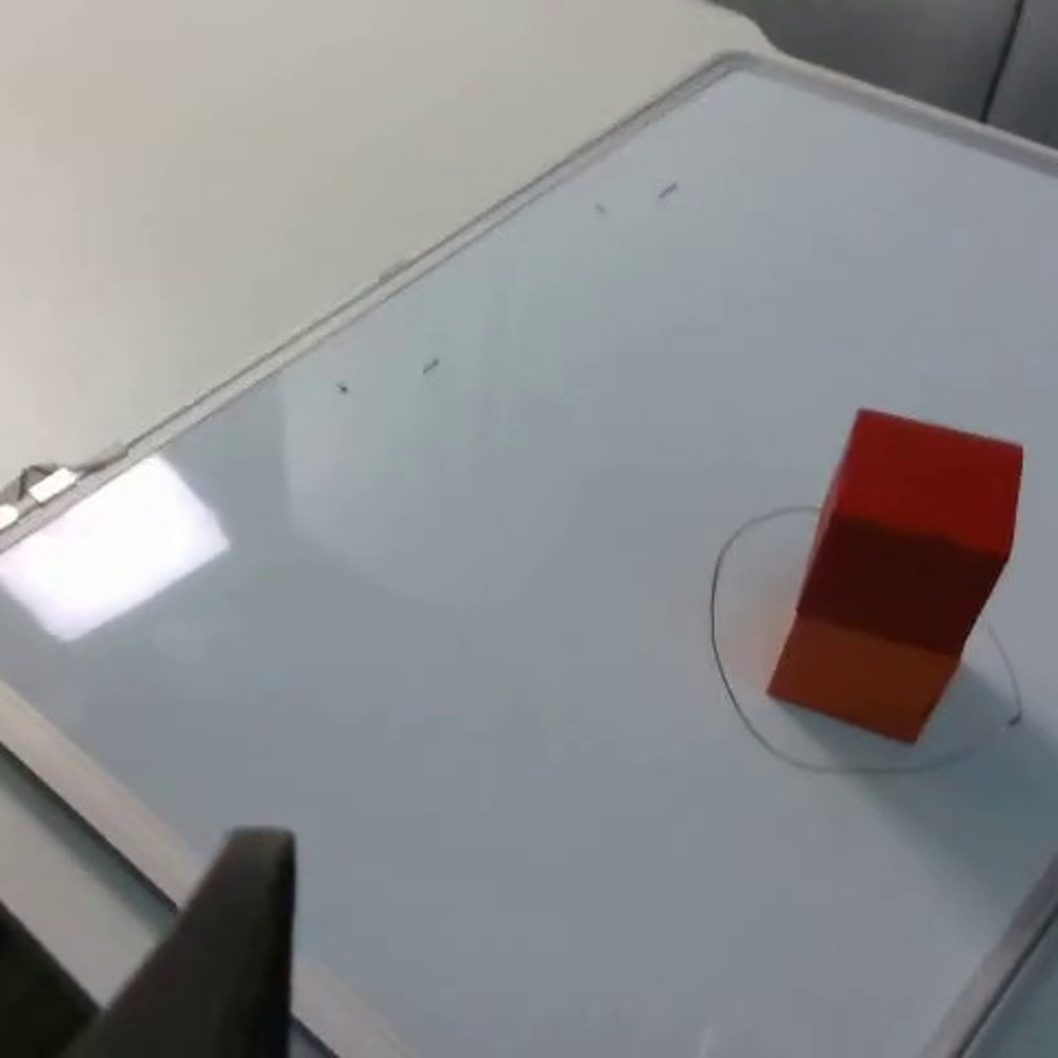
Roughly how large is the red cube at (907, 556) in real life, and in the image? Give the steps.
Physical size ≈ 10.5 cm
Edges: (857, 723), (947, 428)
Apparent size = √((947 − 857)² + (723 − 428)²) = 308 px
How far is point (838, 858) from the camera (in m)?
0.431
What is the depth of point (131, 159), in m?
0.751
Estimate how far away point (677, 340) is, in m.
0.611
